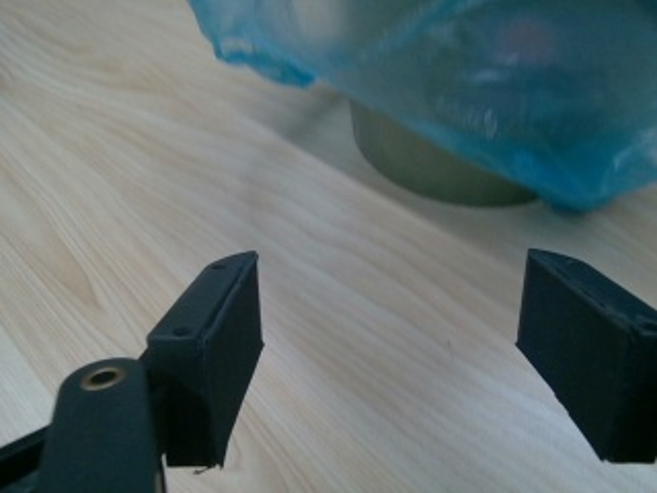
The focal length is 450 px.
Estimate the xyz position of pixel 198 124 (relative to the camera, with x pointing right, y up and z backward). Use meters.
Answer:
(-0.095, 0.090, -0.331)

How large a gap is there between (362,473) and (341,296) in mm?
85

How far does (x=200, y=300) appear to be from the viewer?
0.252ft

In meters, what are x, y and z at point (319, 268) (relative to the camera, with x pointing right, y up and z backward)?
(-0.005, -0.012, -0.247)

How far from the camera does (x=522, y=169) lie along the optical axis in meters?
0.213

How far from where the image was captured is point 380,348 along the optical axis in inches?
8.49

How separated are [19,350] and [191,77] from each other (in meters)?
0.241

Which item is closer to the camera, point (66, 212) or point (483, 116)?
point (483, 116)

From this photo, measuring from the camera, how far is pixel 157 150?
31.5 cm

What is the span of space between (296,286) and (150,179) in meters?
0.131

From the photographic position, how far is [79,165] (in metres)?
0.309

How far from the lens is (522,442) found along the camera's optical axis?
18.5cm

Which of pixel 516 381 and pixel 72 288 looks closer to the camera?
pixel 516 381

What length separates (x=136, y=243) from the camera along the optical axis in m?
0.265

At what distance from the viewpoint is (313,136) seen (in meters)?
0.315

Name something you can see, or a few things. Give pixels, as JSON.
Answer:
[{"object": "blue bag", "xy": [532, 70]}]

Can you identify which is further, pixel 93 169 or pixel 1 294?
pixel 93 169

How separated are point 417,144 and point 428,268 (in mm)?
70
